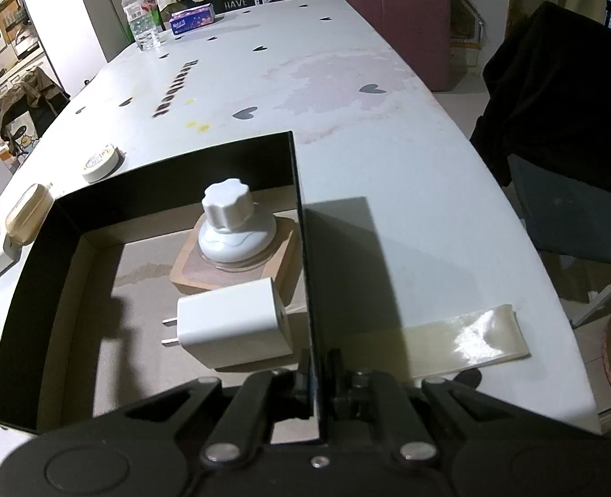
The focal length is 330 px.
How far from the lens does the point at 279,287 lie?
0.640 ft

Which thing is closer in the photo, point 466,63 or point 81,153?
point 81,153

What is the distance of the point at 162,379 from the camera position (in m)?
0.18

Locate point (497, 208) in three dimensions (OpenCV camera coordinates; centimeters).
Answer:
(14.6, -3.3, 22.4)

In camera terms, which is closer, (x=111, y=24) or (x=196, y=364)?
(x=196, y=364)

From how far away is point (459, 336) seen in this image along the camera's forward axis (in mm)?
165

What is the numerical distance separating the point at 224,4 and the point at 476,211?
2007 mm

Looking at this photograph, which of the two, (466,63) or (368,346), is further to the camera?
(466,63)

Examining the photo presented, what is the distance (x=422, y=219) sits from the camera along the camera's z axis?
0.743 feet

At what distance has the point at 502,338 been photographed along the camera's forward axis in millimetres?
155

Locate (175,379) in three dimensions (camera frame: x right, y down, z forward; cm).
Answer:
(-7.9, 7.6, 17.7)

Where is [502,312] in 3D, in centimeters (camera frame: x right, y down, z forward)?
(11.1, 3.5, 16.3)

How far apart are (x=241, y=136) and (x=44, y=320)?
0.814 ft

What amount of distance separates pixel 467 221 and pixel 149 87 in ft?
1.78

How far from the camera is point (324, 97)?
1.160ft

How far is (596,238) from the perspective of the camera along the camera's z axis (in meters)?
0.54

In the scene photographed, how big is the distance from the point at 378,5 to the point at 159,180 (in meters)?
1.71

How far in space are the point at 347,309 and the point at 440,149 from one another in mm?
177

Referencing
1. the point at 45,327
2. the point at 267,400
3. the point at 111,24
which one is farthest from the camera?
the point at 111,24

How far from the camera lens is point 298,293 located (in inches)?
7.90

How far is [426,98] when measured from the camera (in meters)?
0.33

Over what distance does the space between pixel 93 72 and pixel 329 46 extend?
6.658 ft

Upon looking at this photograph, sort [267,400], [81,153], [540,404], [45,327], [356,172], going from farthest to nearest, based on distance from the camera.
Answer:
[81,153] > [356,172] > [45,327] > [540,404] > [267,400]
